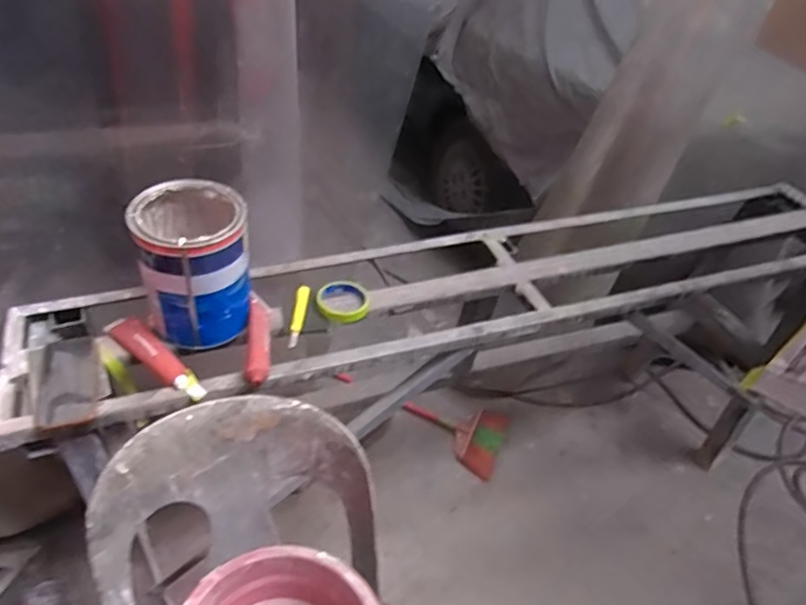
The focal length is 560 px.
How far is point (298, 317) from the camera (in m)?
0.959
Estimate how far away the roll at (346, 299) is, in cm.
100.0
